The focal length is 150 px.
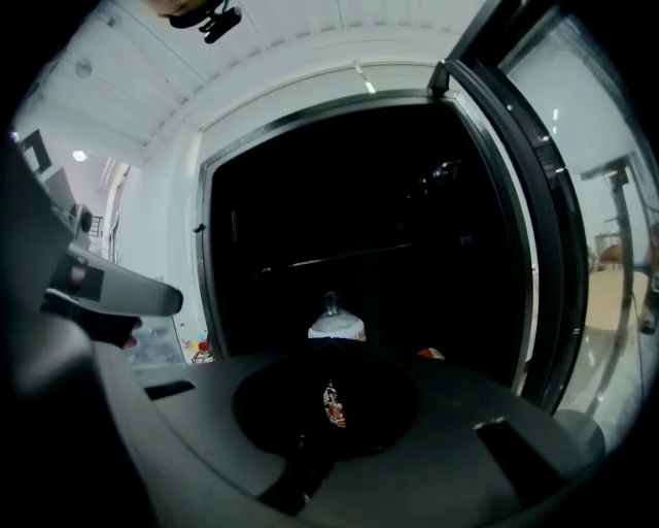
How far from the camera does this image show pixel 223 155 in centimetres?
16.8

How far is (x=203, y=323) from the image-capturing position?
45.45 inches

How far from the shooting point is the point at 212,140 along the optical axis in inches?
44.29

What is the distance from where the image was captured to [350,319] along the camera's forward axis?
214 millimetres

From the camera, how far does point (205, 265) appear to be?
0.167 m

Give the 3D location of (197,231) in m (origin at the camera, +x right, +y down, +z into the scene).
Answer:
(-0.180, -0.041, 0.172)

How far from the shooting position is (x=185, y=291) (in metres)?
1.063

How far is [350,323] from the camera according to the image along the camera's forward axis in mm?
206

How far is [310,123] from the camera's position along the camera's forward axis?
14.2 centimetres

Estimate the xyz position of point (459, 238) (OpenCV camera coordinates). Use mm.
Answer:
(172, -30, 171)

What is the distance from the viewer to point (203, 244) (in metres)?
0.169

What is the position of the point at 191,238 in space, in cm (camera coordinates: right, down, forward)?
(-129.5, -21.2, 116.2)
